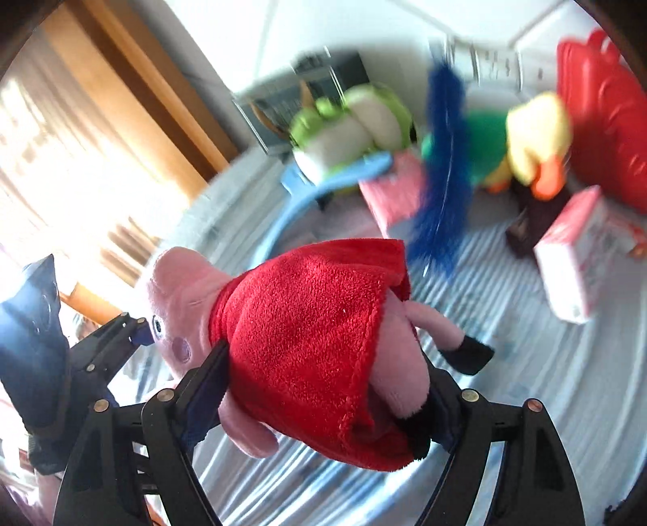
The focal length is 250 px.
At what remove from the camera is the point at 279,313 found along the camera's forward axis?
0.327ft

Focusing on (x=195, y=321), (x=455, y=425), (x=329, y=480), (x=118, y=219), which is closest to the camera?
(x=455, y=425)

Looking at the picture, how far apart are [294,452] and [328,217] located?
0.309 metres

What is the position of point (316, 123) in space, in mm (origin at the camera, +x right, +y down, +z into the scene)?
(-4, -228, 324)

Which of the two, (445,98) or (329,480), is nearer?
(329,480)

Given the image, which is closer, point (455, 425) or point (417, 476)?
point (455, 425)

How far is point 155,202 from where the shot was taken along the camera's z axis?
1151 mm

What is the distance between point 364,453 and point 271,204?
0.424m

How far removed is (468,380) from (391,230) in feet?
0.561

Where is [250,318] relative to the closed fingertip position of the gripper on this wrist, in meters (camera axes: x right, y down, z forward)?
(-0.031, -0.018, -0.024)

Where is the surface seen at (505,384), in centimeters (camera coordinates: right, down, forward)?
(17.0, 9.9, 16.4)

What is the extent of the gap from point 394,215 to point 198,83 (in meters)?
0.734

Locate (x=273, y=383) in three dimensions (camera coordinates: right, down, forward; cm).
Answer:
(-1.8, 4.2, 9.1)

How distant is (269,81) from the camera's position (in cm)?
40.9

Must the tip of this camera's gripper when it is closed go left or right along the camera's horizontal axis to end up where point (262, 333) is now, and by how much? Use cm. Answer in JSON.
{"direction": "left", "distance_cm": 2.4}

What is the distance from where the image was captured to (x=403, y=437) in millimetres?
84

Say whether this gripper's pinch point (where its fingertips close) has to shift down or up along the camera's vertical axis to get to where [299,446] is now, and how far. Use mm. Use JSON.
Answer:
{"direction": "down", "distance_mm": 135}

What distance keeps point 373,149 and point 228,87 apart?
20.29 inches

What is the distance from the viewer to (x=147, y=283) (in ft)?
0.475

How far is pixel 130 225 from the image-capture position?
3.695 ft

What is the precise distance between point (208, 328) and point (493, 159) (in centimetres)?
31.4

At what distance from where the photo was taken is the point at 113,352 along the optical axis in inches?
5.10

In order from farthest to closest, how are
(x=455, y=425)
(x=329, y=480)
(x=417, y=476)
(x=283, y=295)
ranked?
(x=329, y=480)
(x=417, y=476)
(x=283, y=295)
(x=455, y=425)

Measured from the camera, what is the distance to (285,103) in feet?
1.350

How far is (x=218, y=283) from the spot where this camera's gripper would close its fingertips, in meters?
0.072

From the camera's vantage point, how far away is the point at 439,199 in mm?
225

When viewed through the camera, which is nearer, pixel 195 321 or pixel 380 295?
pixel 380 295
